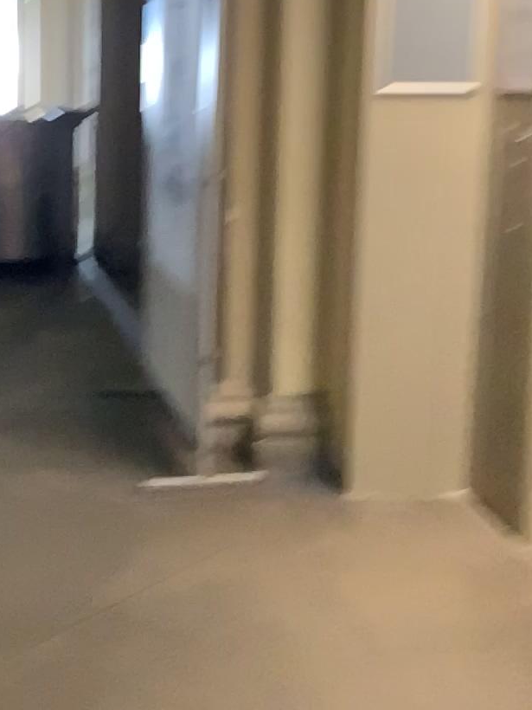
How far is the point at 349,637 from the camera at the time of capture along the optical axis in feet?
11.6

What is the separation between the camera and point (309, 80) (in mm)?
4843

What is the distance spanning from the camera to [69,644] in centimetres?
342

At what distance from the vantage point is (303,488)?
472 cm

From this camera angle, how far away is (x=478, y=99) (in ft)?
14.6

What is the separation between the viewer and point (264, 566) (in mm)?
3995

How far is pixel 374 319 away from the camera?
4.55 metres

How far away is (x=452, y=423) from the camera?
4.69 meters

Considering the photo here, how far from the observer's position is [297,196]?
492 cm
